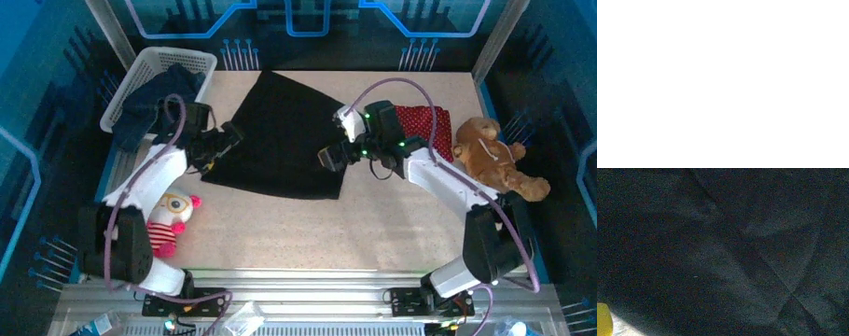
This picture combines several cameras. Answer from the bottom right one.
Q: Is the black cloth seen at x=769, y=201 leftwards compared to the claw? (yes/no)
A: No.
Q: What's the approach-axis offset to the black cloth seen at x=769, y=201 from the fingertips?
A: About 0.149m.
